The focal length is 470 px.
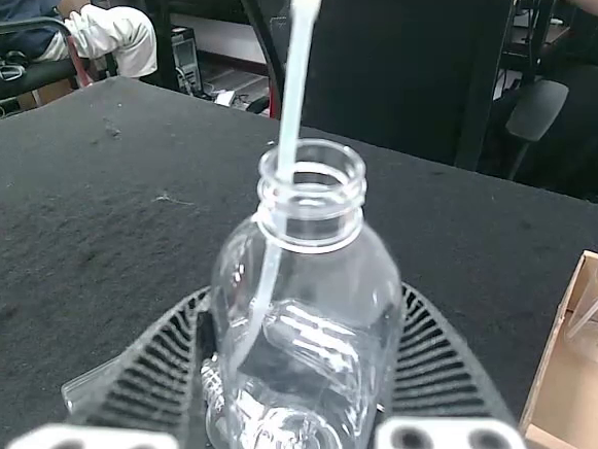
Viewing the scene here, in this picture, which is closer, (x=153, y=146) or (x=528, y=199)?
(x=528, y=199)

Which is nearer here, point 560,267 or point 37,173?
point 560,267

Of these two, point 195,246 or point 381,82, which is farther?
point 381,82

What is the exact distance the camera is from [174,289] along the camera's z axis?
36.4 centimetres

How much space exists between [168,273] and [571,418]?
295mm

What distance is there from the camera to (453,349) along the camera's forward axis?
3.88 inches

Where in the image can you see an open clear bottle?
[303,323]

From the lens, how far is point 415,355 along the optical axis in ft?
0.328

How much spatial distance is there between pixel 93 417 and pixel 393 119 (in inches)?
29.62

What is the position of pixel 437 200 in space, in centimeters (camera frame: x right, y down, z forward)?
(13.3, -2.3, 44.8)

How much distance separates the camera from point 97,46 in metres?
1.612

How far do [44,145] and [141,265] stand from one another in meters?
0.282

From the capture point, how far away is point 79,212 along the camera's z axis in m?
0.452

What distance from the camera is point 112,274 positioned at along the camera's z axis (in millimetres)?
381

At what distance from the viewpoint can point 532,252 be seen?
383 mm

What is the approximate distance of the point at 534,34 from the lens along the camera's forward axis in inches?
37.46

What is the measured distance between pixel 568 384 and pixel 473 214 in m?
0.170

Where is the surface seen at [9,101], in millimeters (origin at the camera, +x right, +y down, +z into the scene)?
(-953, -405, 1532)
